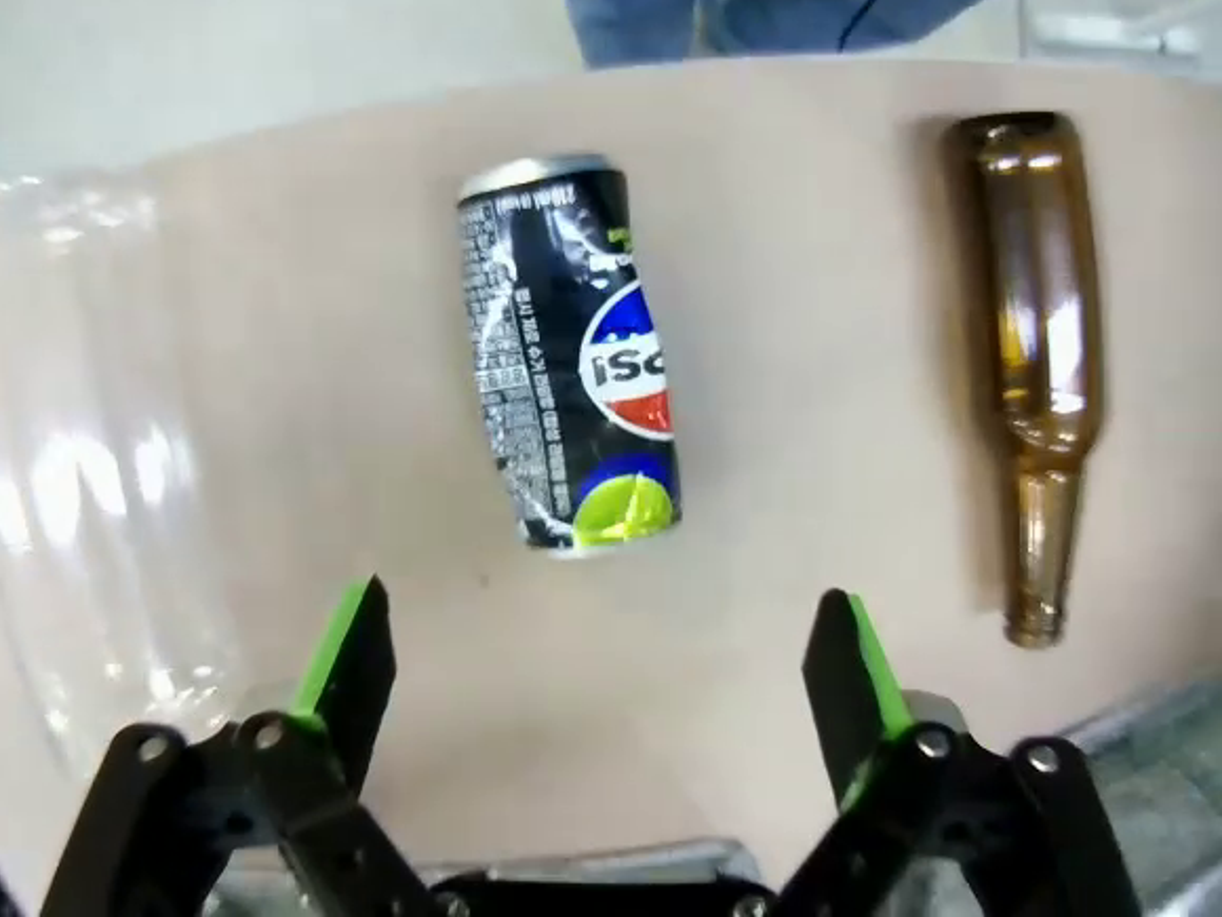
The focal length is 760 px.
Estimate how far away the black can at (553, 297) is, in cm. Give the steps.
Real size ≈ 11.3 cm
Opposite edges: (524, 161), (608, 544)
Apparent size = √((608 - 524)² + (544 - 161)²) = 392 px
Distance = focal length × real size / apparent size = 760 × 11.3 / 392 = 21.9 cm
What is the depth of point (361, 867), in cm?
7.5
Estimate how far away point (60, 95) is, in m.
1.012
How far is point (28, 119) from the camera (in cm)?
101.7
